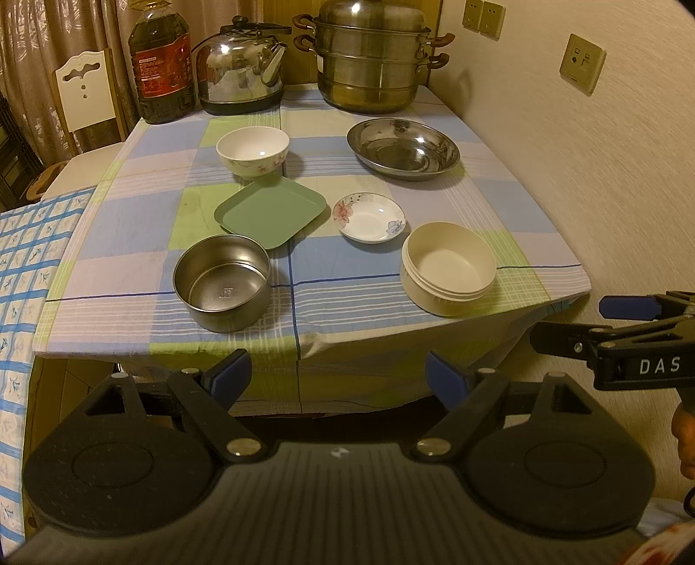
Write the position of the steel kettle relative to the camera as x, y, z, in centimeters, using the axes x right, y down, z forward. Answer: (-22.5, -47.6, 63.3)
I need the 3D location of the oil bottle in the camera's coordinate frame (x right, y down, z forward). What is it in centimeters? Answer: (-41.8, -49.2, 55.3)
